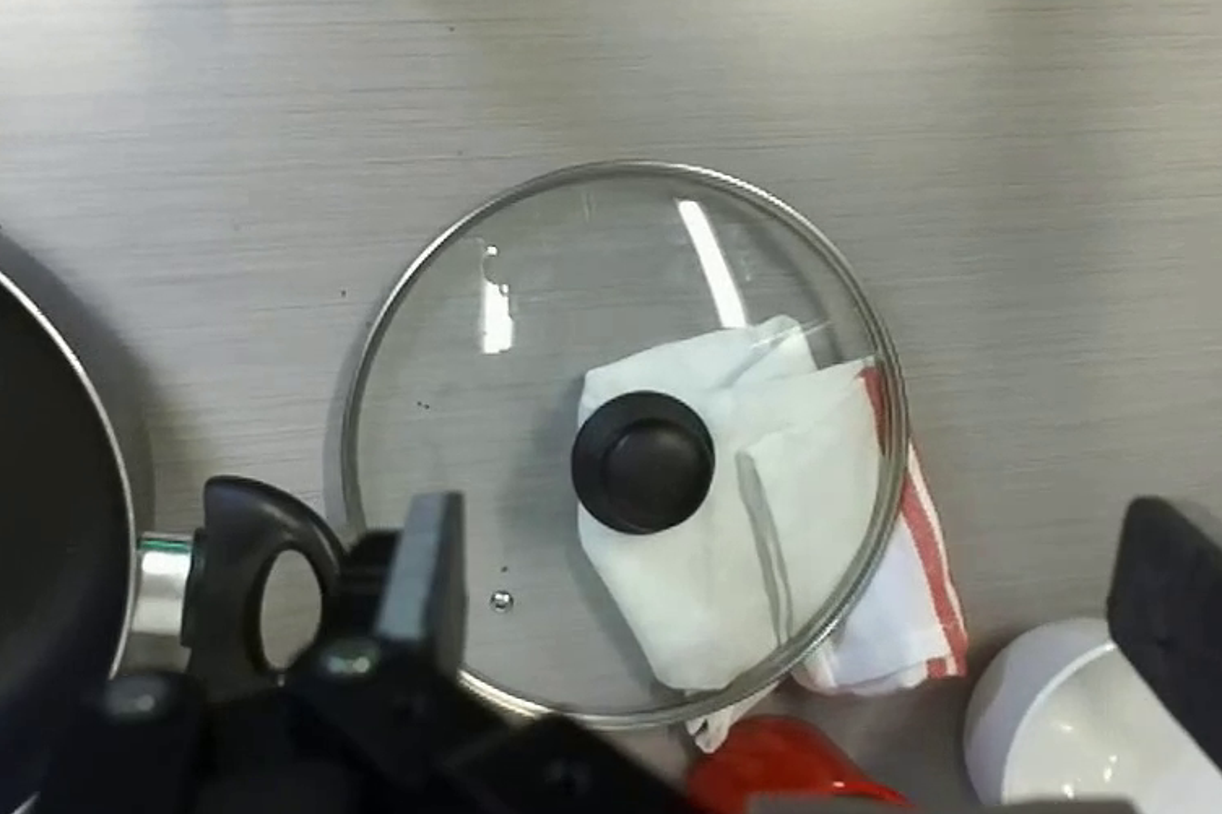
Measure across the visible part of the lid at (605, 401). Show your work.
Physical size ~ 24.4 cm
Edge pixels: (471, 215), (793, 661)
Size in the image = sqrt((793 - 471)**2 + (661 - 215)**2) = 550 px
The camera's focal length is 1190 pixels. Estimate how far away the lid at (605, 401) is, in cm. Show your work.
Distance = focal length * physical size / size in the image = 1190 * 24.4 / 550 = 52.8 cm
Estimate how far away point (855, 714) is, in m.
0.579
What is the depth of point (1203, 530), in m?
0.142
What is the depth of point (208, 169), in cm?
47.7
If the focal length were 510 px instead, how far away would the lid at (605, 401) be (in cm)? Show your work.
Distance = focal length * physical size / size in the image = 510 * 24.4 / 550 = 22.6 cm
